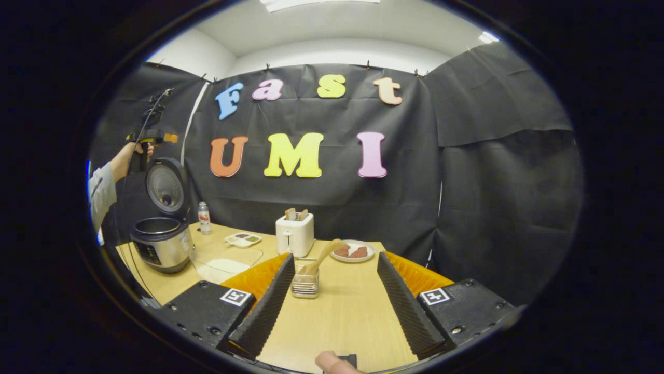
lens-to-white toaster located at (293, 234) distance ... 0.618m.
3D dist pixel (311, 248) to the divided dish located at (241, 238) ... 0.364m.
pixel (311, 248) depth estimate ... 0.750m.
3D distance between the wooden spoon located at (324, 254) and the small bottle located at (204, 216) ... 0.735m.
the white toaster located at (293, 234) to the plate located at (353, 247) straight line ... 0.300m.
the plate located at (353, 247) observed depth ... 0.740m.
